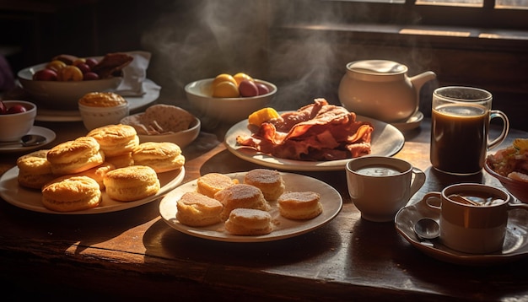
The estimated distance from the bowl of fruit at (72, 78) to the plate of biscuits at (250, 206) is 0.62 metres.
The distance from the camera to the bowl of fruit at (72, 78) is 1.81 metres.
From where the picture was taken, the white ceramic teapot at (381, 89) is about 1.70 metres away.
